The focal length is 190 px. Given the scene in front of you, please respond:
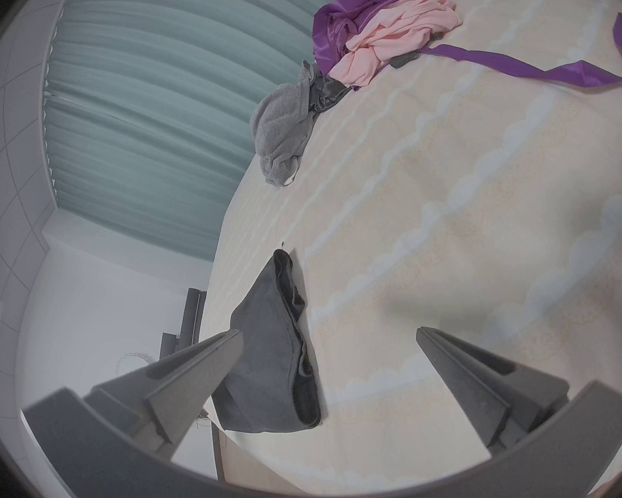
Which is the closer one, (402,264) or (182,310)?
(402,264)

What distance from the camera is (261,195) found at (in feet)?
1.853

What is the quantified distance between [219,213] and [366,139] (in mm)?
2117

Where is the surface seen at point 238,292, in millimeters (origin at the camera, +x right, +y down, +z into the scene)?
(-187, 111, 475)

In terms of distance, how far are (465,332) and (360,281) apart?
89 mm

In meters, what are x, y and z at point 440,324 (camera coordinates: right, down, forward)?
(0.073, 0.044, 0.092)

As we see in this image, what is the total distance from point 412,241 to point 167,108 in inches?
73.97

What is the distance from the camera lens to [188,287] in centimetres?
229.8

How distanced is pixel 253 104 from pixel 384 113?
1.458m

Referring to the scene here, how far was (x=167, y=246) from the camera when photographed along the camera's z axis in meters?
2.301

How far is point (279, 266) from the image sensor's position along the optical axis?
24.5cm

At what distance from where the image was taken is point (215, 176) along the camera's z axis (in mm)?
1638

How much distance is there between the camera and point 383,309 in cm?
12.9

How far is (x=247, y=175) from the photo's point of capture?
115.2cm

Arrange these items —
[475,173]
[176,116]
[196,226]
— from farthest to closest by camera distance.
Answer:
[196,226] > [176,116] > [475,173]

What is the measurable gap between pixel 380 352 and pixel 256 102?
1632 millimetres

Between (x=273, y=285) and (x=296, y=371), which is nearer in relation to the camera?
(x=296, y=371)

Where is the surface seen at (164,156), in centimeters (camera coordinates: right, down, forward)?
(-134.9, -81.4, 138.5)

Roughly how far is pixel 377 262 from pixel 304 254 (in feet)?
0.384

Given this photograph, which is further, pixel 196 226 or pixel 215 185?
pixel 196 226

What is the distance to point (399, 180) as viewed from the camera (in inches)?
5.69

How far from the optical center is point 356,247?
0.169 meters

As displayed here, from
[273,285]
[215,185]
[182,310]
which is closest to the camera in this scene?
[273,285]
